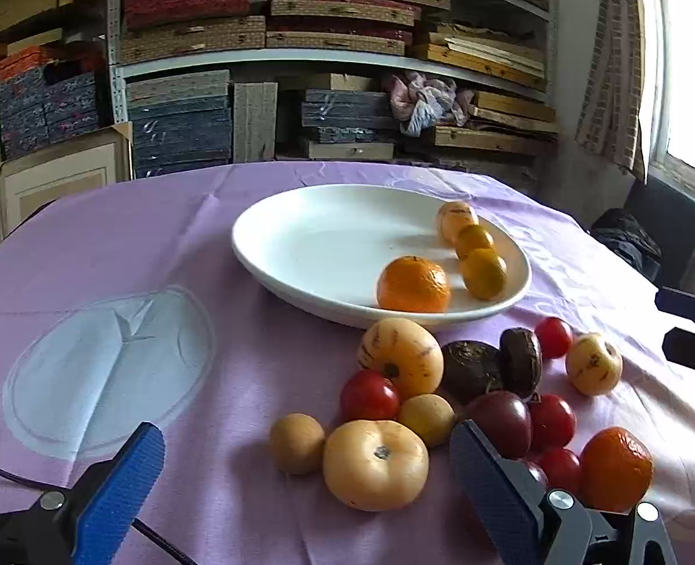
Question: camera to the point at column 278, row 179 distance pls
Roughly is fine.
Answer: 561 mm

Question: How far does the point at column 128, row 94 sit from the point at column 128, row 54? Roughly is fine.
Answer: 167 mm

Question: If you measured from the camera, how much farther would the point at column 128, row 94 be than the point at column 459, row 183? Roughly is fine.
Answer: 396 mm

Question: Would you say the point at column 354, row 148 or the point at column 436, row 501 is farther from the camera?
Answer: The point at column 354, row 148

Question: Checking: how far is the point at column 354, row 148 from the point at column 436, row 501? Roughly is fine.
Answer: 1402 mm

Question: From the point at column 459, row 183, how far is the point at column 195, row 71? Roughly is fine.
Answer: 1104 mm

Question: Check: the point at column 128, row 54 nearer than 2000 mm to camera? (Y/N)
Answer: Y

